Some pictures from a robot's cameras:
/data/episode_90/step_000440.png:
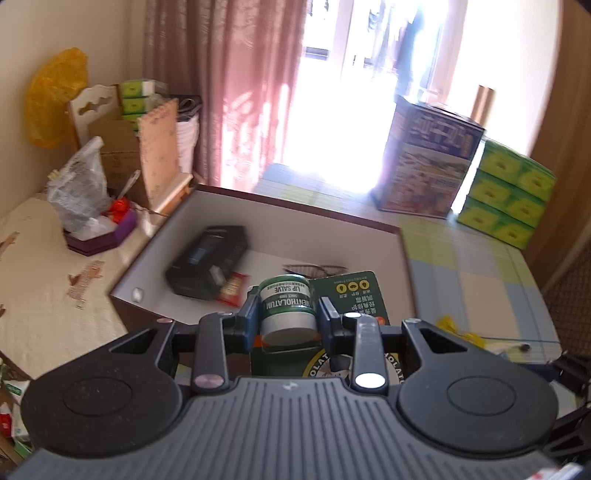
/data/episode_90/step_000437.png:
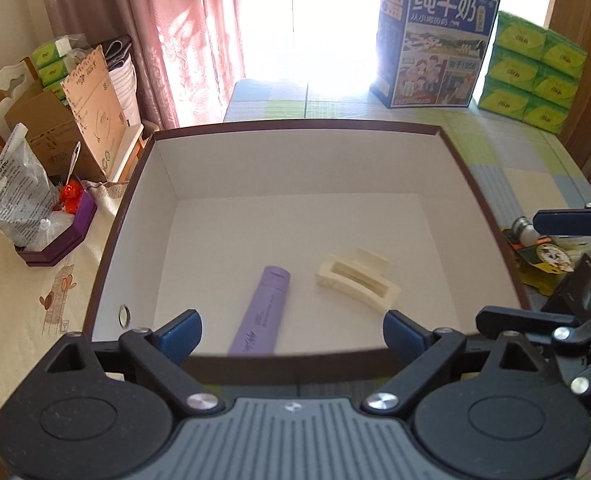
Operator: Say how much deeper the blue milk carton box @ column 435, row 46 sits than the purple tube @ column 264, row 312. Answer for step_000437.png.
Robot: 15.0 centimetres
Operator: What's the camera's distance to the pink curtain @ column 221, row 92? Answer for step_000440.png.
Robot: 139.4 centimetres
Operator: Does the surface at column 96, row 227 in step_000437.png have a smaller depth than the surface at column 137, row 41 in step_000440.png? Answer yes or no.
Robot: Yes
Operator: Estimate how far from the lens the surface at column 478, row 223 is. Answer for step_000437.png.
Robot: 26.0 centimetres
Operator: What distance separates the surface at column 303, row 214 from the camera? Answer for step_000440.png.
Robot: 42.6 centimetres
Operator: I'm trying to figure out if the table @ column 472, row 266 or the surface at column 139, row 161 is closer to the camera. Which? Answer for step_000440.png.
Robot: The table @ column 472, row 266
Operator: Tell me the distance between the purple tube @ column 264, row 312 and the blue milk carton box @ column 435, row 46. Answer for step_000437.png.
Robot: 53.6 centimetres
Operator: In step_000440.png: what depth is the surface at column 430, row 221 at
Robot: 66.5 centimetres
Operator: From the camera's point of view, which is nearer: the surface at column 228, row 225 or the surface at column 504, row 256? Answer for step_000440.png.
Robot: The surface at column 228, row 225
